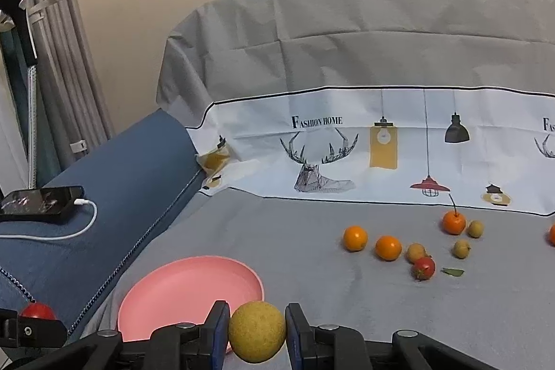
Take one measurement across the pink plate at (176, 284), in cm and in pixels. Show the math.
Physical span ≈ 20.1 cm
Edge pixels: (117, 312), (255, 272)
Apparent span = √((255 − 117)² + (312 − 272)²) = 144 px
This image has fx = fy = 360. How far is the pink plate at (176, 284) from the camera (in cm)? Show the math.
Depth = focal length × physical span ÷ apparent span = 360 × 20.1 ÷ 144 = 50.3 cm
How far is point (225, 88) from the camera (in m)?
0.792
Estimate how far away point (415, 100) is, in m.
0.692
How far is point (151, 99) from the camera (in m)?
1.103
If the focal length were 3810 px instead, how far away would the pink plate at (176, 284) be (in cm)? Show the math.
Depth = focal length × physical span ÷ apparent span = 3810 × 20.1 ÷ 144 = 531.8 cm
